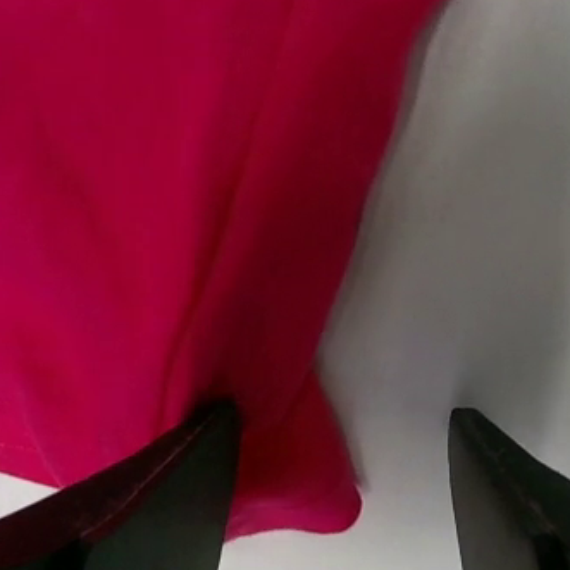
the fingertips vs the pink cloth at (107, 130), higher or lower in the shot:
lower
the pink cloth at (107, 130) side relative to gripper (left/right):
left
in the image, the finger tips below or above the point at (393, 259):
below
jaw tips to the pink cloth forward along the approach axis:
1.1 inches
